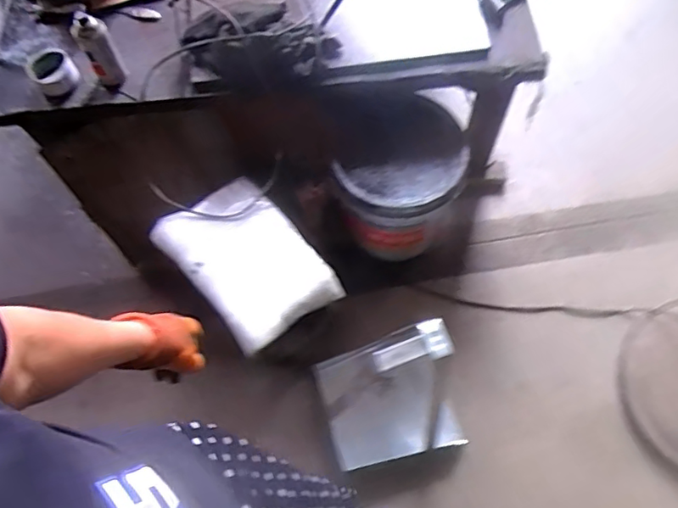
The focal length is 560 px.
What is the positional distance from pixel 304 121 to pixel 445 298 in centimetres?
56.1

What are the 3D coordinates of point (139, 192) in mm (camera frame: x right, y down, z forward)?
(-441, -135, 1251)

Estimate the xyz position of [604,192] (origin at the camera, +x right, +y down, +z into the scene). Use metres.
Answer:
(0.717, -0.165, 1.514)

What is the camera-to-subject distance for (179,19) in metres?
1.16

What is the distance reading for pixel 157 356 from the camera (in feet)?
1.97

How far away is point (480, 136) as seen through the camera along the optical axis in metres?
1.34

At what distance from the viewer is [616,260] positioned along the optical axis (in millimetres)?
1410

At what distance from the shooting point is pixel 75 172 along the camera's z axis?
120.4 cm

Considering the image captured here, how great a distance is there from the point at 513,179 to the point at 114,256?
105.5cm

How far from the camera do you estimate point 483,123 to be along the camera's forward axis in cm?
132.4

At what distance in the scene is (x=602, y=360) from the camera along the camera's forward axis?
133.0 cm

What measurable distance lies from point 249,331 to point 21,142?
0.95 meters

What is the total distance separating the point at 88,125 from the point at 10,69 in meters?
0.18

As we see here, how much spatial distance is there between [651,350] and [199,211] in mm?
1067

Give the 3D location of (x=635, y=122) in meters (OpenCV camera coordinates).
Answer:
(0.854, -0.378, 1.610)

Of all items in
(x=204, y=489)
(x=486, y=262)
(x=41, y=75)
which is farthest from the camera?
(x=486, y=262)

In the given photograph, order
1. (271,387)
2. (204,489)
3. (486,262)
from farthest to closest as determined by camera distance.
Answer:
1. (486,262)
2. (271,387)
3. (204,489)

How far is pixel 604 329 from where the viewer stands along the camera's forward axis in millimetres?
1354

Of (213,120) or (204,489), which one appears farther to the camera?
(213,120)

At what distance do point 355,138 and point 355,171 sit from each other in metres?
0.13

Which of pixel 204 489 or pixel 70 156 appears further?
pixel 70 156

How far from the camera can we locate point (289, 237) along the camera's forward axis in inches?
44.35

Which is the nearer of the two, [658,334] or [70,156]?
[70,156]
